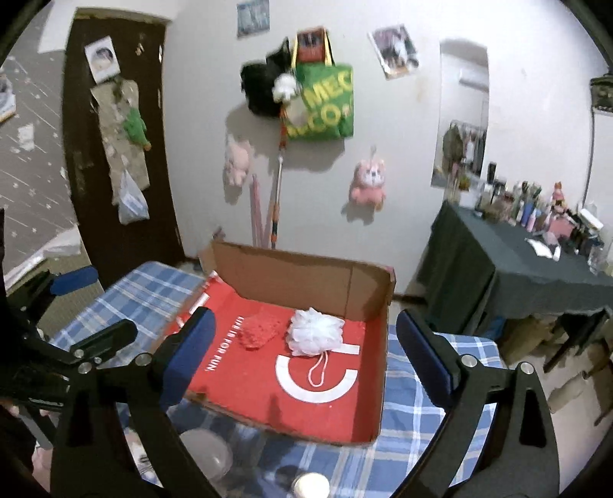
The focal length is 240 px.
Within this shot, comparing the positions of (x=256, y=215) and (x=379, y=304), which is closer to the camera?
(x=379, y=304)

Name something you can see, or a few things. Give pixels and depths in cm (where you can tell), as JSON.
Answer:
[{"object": "blue plaid cloth", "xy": [413, 452]}, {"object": "dark door", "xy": [115, 154], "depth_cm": 98.2}]

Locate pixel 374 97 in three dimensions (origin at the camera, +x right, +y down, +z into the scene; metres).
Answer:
(0.351, -0.736, 0.984)

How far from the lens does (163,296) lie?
1.636 feet

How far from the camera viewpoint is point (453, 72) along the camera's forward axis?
780mm

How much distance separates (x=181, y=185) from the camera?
61.14 inches

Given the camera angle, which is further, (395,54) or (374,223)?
(374,223)

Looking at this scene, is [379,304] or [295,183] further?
[295,183]

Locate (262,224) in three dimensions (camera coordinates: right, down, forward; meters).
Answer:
(-0.274, -0.128, 1.516)

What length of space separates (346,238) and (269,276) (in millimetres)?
1002

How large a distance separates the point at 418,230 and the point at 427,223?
68 millimetres

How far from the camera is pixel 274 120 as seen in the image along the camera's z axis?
117.7 centimetres

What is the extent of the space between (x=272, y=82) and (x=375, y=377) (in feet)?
3.704

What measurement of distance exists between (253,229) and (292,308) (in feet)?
3.715

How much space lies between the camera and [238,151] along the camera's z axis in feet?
4.091

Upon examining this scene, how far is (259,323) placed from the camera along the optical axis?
0.382 meters

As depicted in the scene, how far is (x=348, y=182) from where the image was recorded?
124.2 centimetres

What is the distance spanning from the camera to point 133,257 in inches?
50.93
